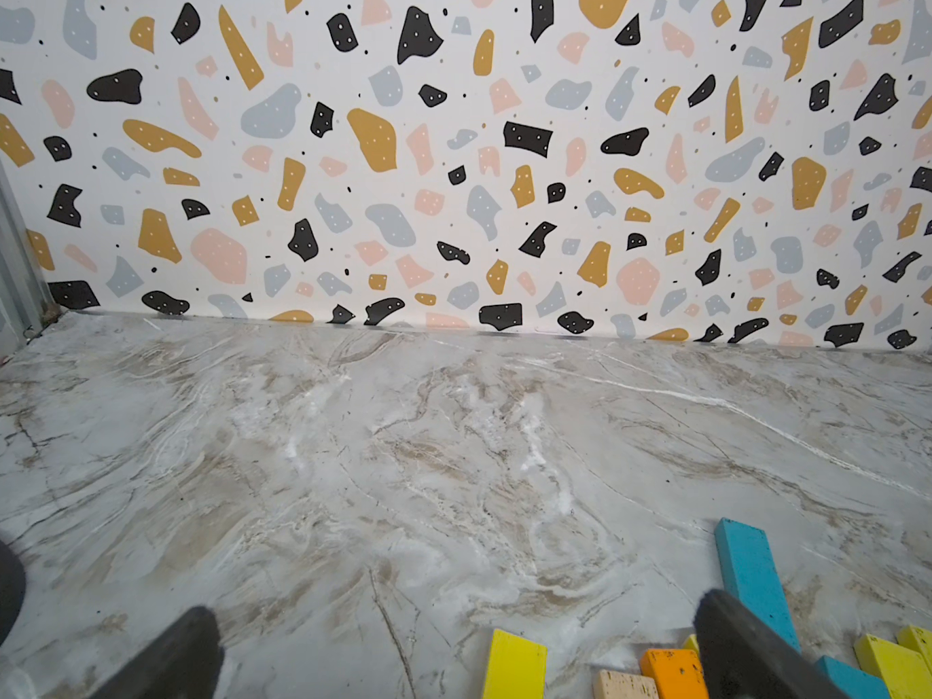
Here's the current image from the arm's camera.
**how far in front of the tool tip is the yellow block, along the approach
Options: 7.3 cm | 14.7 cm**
7.3 cm

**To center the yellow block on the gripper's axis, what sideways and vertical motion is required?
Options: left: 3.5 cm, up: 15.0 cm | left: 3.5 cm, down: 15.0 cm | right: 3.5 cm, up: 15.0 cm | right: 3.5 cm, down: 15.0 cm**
right: 3.5 cm, down: 15.0 cm

